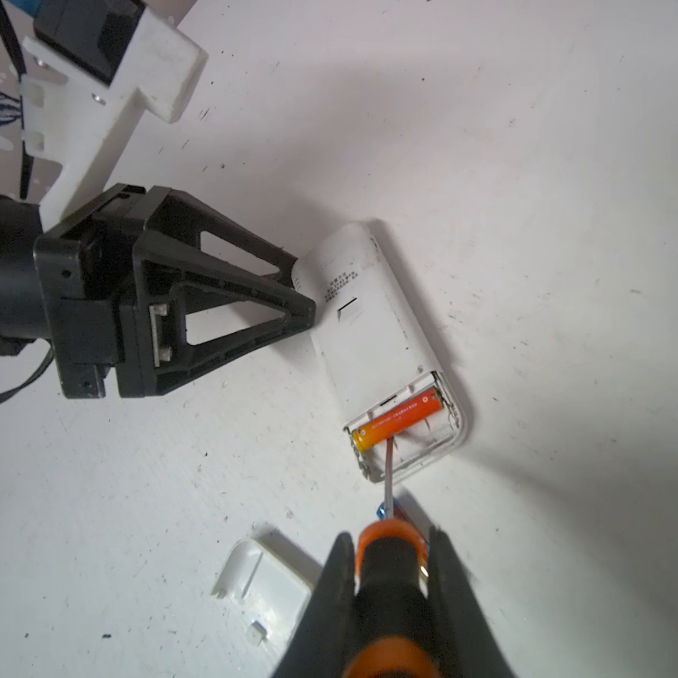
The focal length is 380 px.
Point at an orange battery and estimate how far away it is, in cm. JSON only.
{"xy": [426, 403], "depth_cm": 16.6}
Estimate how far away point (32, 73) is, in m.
0.14
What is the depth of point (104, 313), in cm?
14.3
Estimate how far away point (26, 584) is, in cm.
24.4
